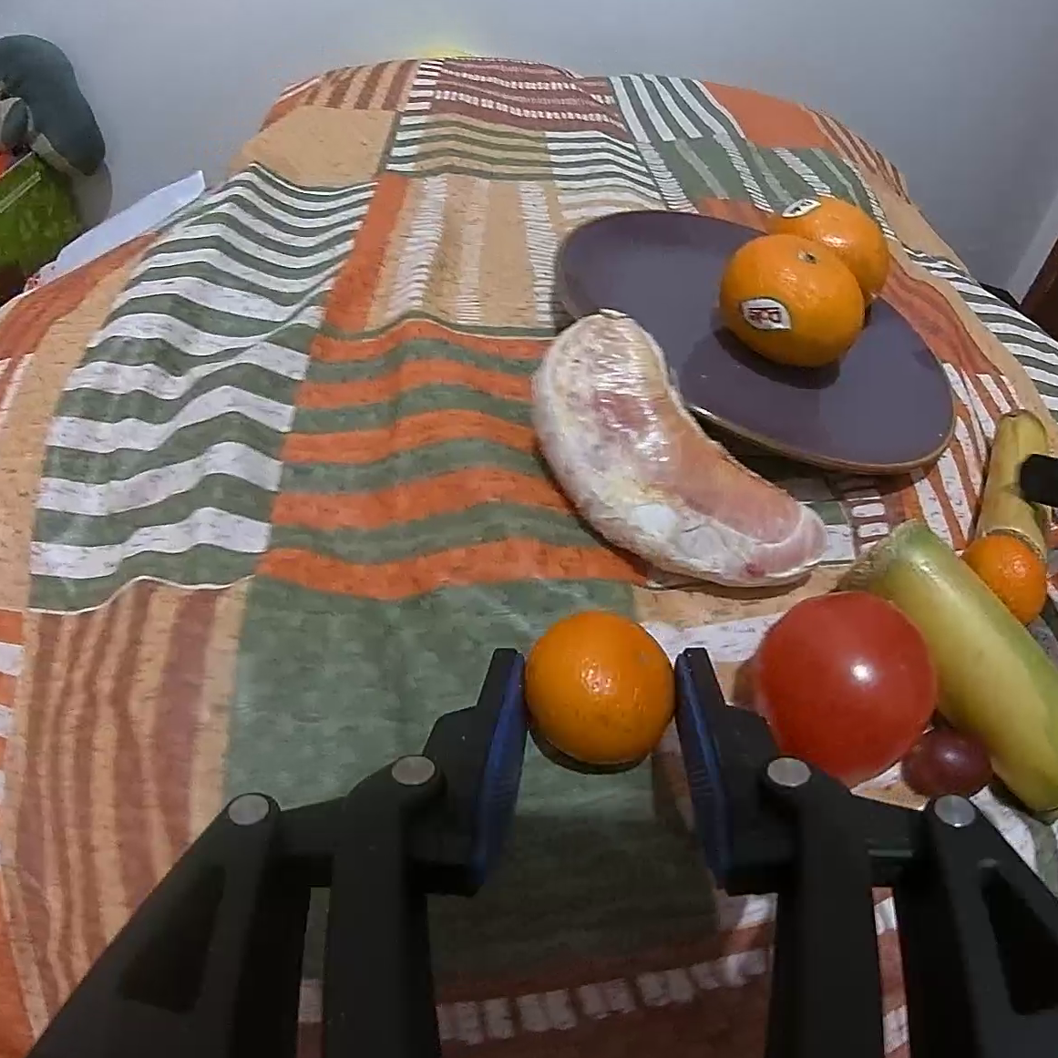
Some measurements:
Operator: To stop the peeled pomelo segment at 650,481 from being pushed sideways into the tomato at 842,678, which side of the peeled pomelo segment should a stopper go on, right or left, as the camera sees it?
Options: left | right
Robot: right
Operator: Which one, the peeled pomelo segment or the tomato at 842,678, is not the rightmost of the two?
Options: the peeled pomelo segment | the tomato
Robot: the peeled pomelo segment
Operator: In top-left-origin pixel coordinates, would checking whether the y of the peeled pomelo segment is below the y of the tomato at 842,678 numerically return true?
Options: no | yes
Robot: yes
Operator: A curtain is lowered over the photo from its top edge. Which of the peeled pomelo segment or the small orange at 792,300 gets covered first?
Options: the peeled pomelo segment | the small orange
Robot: the small orange
